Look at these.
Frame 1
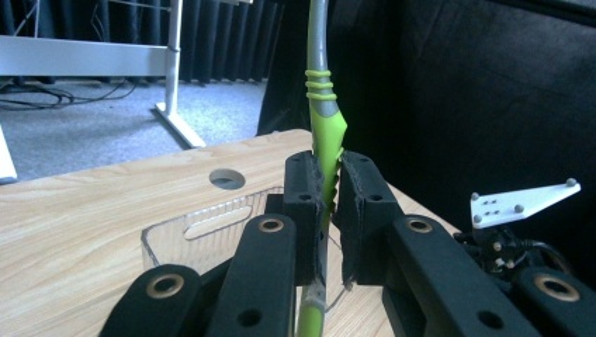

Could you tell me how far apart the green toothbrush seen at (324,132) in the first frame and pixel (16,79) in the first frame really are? About 200cm.
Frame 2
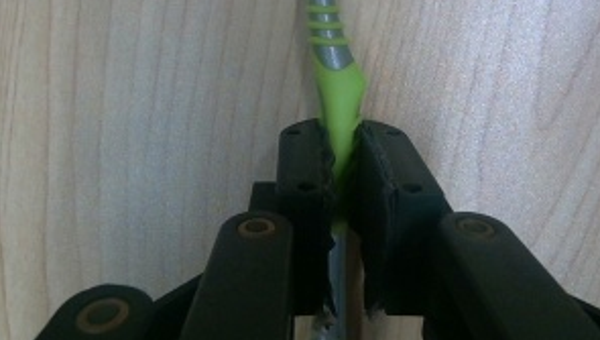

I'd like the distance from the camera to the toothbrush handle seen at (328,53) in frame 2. About 8cm.
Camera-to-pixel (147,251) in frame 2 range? About 12cm.
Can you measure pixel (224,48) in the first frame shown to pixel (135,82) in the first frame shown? About 68cm.
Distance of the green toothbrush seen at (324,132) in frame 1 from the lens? About 10cm.
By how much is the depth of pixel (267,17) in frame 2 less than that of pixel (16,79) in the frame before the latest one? 137cm.
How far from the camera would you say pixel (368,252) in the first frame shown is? About 8cm.
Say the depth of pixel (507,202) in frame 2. About 11cm.
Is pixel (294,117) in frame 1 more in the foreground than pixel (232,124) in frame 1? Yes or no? Yes.
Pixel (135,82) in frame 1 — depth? About 197cm.
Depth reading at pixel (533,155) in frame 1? About 100cm.
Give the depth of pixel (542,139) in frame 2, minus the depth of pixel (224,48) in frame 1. -217cm.
